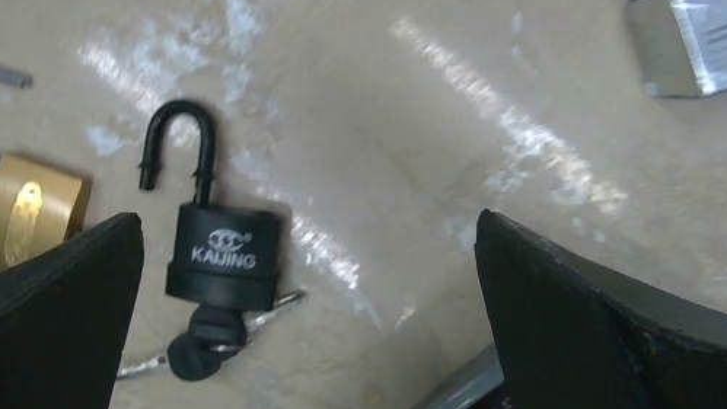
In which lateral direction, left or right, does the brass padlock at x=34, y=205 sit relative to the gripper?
left
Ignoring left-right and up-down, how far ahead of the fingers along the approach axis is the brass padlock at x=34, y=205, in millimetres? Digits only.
94
